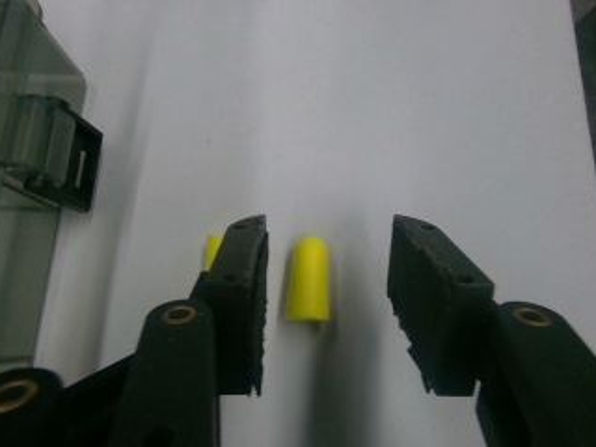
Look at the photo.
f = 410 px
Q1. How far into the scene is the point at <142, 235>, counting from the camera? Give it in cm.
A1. around 13.1 centimeters

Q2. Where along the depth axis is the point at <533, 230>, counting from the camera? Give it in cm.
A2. around 13.0 centimeters

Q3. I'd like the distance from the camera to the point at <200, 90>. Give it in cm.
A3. around 14.4 centimeters

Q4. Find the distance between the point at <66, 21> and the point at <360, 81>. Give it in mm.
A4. around 114 millimeters

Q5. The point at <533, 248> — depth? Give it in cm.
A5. around 12.9 centimeters

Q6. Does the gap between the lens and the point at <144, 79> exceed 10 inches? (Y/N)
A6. N

